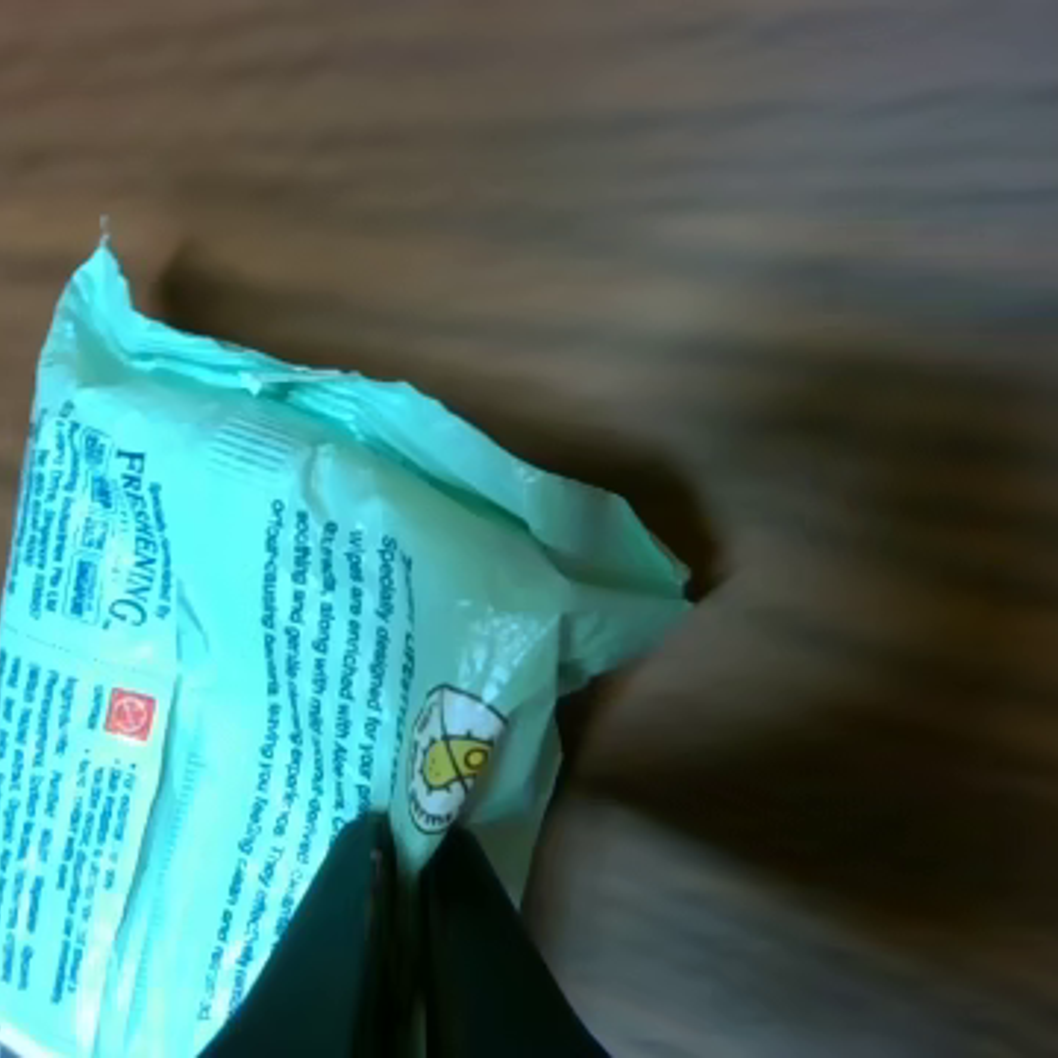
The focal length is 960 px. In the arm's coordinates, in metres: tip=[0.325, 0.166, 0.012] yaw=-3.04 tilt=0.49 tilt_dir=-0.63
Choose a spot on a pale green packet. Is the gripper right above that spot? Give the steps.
Pale green packet: at (321, 592)
Where the gripper would land: (484, 798)
Gap right in the image ≈ -0.007 m
Gap up in the image ≈ 0.030 m
Image right, in the arm's axes = (cos(yaw), sin(yaw)) = (cos(-3.04), sin(-3.04)) = (-0.995, -0.101)
Image up, in the arm's axes = (-sin(yaw), cos(yaw)) = (0.101, -0.995)
Move = gap right · image right + gap up · image up = -0.007 · (-0.995, -0.101) + 0.030 · (0.101, -0.995) = (0.010, -0.029) m
New position = tip + move = (0.325, 0.166) + (0.010, -0.029) = (0.335, 0.137) m
Length of the move = √(0.010² + (-0.029)²) = 0.031 m
Lined up (within 0.02 m)? 0.031 ≥ 0.02, so no
